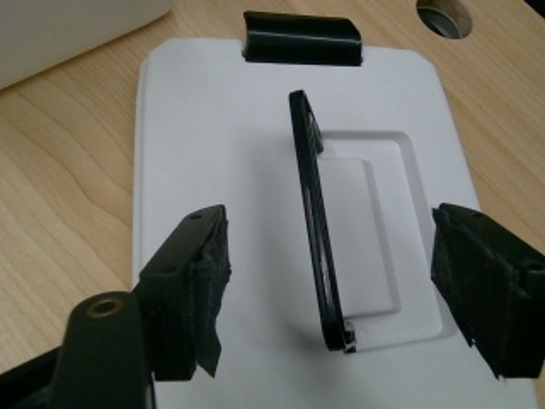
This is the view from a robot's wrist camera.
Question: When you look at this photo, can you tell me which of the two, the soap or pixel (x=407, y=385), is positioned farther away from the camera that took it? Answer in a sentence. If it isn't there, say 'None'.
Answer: None

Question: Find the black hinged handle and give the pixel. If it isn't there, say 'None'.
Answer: (x=319, y=224)

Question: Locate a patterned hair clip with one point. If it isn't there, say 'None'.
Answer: None

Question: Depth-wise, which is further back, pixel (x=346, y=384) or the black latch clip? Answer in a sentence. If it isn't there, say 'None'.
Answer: Between pixel (x=346, y=384) and the black latch clip, the one lying at greater depth is the black latch clip.

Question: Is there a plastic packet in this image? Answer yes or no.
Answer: No.

